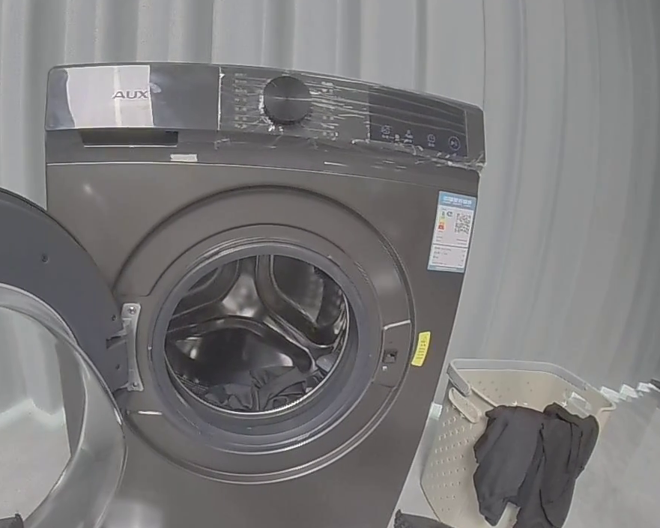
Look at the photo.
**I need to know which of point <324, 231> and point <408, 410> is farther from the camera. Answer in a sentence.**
Point <408, 410> is further.

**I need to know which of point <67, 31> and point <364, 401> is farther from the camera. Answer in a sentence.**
Point <67, 31> is further.

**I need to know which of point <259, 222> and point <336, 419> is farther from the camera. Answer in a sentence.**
Point <336, 419> is further.

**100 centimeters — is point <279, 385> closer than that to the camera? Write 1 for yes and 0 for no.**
1

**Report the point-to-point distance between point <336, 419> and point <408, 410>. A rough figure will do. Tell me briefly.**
13 centimeters or so.

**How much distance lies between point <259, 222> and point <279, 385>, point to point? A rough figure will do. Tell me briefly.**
Close to 40 centimeters.

